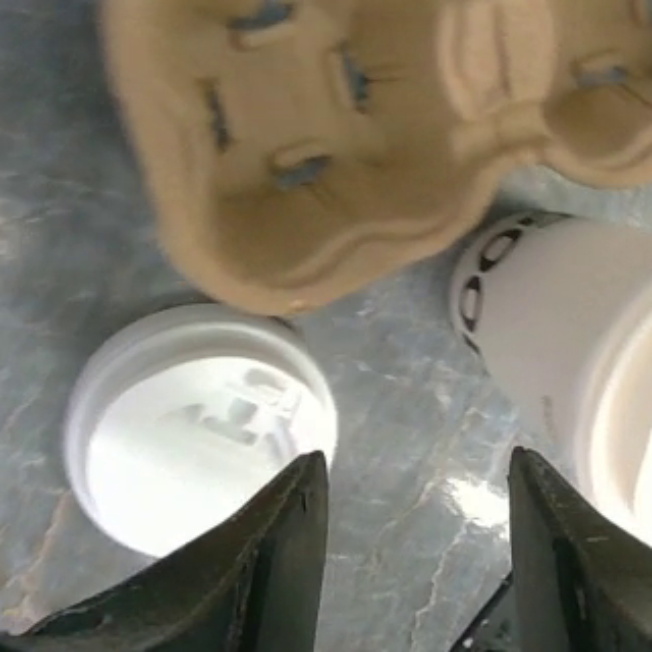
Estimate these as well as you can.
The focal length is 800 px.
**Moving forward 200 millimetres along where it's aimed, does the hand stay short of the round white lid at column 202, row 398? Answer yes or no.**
no

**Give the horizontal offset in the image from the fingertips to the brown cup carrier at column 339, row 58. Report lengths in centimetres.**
left: 2.5 centimetres

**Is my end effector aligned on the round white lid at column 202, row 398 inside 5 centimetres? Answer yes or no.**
no

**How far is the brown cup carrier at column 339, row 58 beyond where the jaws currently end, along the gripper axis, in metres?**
0.149 metres

